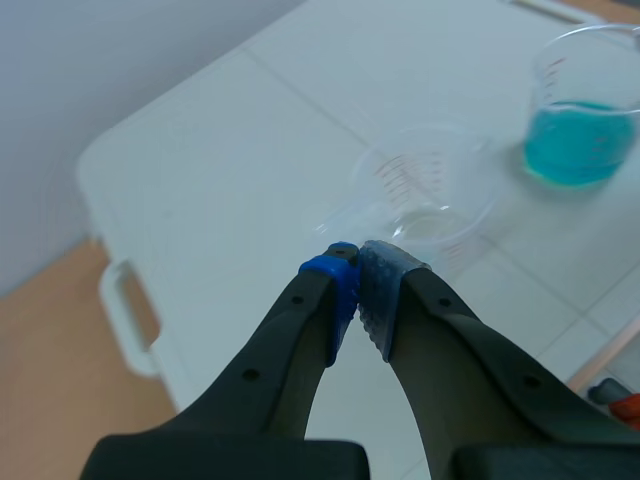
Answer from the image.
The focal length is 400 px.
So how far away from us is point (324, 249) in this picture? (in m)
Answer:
Close to 0.348 m.
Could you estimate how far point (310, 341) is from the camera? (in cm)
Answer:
Point (310, 341) sits about 8.9 cm away.
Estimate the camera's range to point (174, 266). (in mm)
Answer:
377 mm.
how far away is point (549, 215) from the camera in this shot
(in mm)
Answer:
The camera is 315 mm from point (549, 215).
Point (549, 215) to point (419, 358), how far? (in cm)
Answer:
About 27.7 cm, straight-line.
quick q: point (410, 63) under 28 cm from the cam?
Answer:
no
